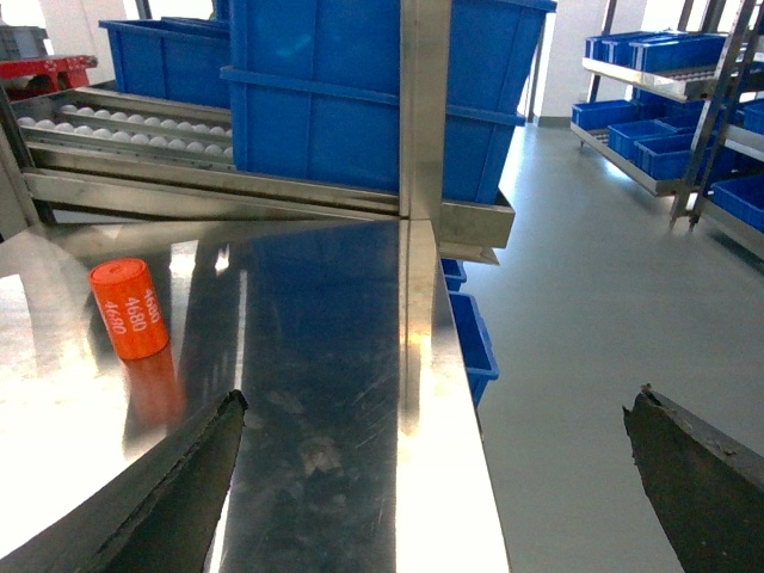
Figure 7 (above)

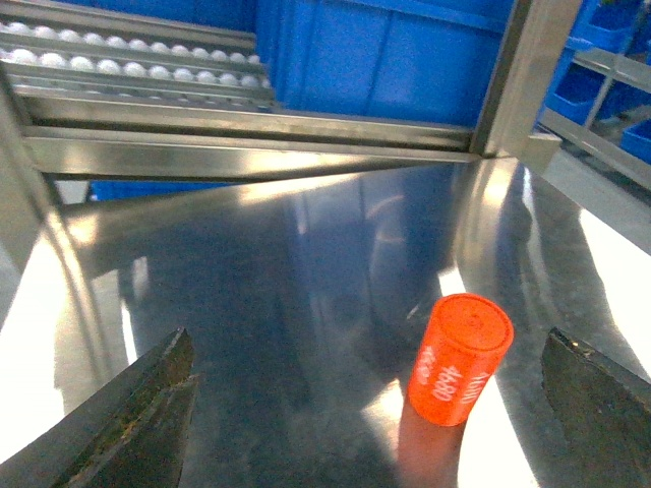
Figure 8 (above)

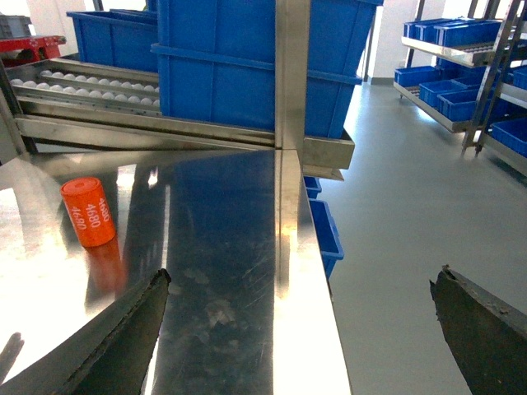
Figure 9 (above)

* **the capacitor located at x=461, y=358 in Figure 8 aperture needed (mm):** 44
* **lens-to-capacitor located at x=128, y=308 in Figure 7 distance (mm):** 417
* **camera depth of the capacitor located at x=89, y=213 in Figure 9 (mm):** 419
